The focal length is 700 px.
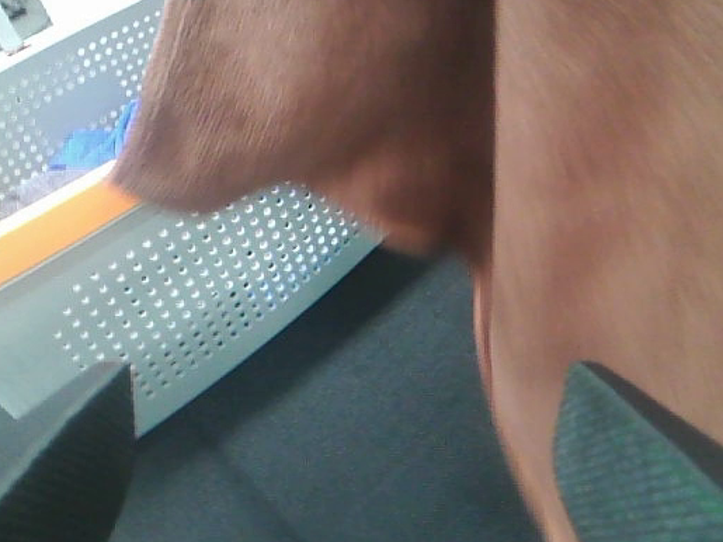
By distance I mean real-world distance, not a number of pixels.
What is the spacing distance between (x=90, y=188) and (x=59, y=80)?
10.60 inches

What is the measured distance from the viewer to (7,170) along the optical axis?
1.758 feet

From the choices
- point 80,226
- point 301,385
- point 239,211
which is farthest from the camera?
point 301,385

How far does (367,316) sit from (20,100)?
12.17 inches

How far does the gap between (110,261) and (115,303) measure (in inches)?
1.10

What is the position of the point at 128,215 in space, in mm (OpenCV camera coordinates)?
(-115, -27, 342)

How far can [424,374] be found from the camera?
46.1cm

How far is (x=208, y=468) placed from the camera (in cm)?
44.5

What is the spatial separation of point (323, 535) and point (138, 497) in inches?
4.81

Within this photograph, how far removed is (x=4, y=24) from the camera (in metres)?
2.291

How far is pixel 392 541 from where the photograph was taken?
15.49 inches

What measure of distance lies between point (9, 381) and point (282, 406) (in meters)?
0.168

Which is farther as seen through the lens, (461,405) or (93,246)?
(461,405)

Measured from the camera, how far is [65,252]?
1.080 ft

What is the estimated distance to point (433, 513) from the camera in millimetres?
400

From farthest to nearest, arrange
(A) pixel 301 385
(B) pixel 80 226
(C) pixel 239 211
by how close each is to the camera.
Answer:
(A) pixel 301 385 → (C) pixel 239 211 → (B) pixel 80 226

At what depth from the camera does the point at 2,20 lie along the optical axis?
2.279 meters

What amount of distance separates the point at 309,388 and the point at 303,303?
5.6 centimetres

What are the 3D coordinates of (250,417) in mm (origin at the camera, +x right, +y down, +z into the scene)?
(-72, 95, 463)

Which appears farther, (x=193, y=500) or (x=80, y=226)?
(x=193, y=500)

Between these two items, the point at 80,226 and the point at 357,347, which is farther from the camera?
the point at 357,347

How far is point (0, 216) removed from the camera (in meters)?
0.542

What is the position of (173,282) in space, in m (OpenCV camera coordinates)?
(-0.104, 0.007, 0.387)
